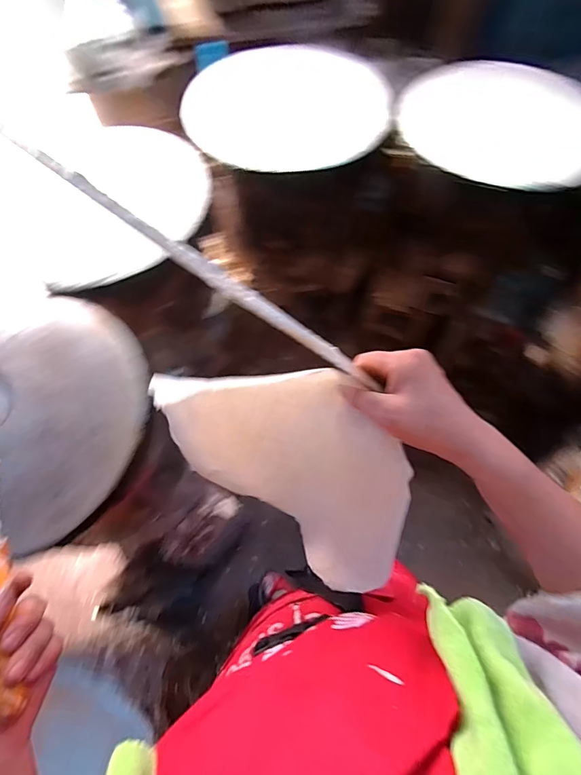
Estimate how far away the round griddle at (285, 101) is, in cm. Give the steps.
Endpoints: (179, 108), (392, 108)
Real size ≈ 42.2 cm
Size in pixels = 392 - 179 = 213 px
Focal length ≈ 400 px
Distance from the camera = focal length * real size / size in pixels = 400 * 42.2 / 213 = 79.2 cm
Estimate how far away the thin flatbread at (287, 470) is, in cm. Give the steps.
Endpoints: (153, 375), (388, 580)
Real size ≈ 34.9 cm
Size in pixels = sqrt((388 - 153)^2 + (580 - 375)^2) = 312 px
Distance from the camera = focal length * real size / size in pixels = 400 * 34.9 / 312 = 44.7 cm
